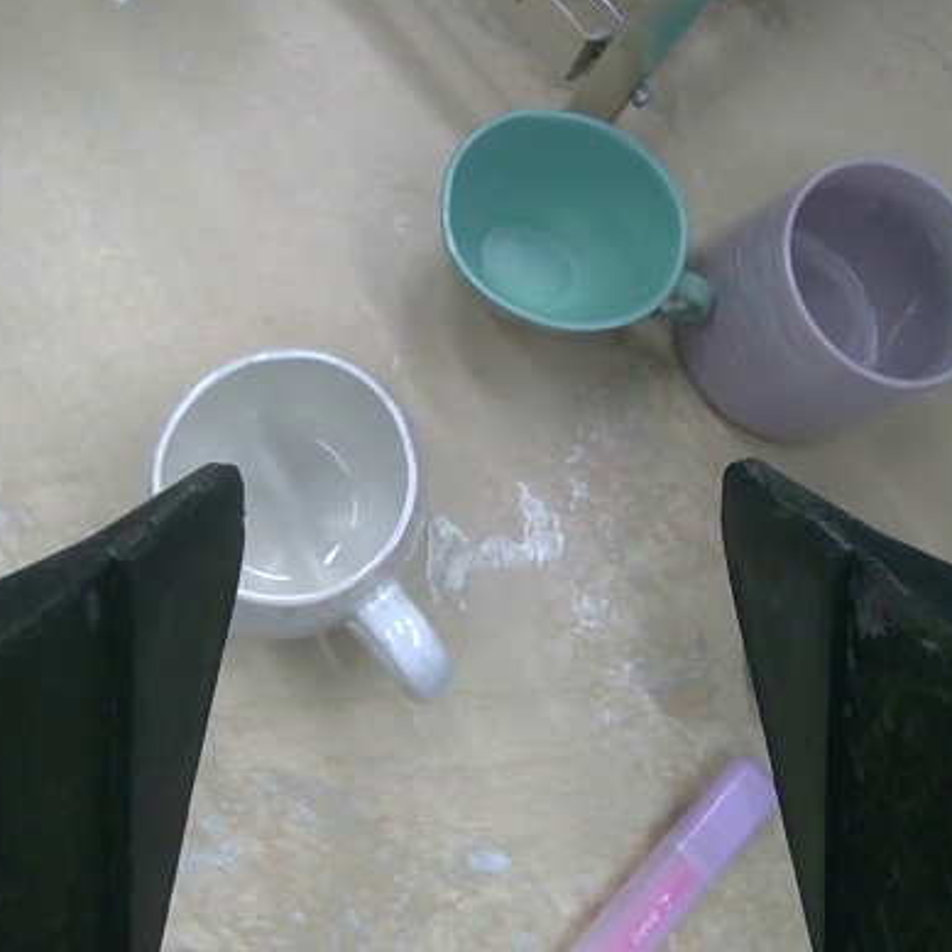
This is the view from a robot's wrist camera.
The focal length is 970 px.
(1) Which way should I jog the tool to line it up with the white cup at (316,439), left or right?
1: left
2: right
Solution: 1
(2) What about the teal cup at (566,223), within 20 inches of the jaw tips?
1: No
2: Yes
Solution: 2
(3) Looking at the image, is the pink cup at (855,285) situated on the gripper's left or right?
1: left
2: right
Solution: 2
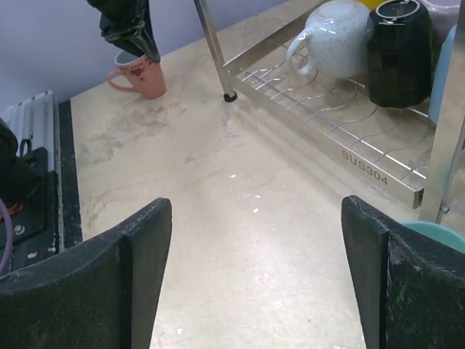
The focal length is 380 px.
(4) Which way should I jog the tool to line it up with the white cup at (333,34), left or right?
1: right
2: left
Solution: 1
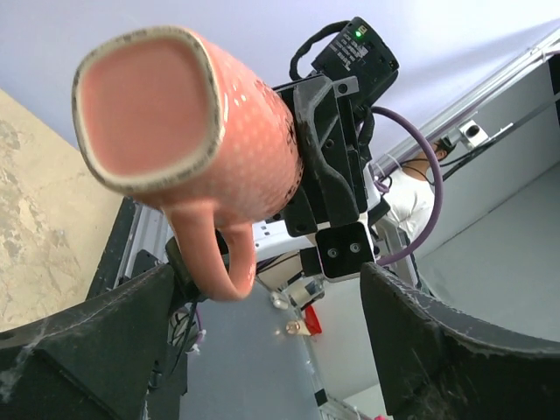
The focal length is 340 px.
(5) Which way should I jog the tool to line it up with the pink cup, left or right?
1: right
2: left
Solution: 2
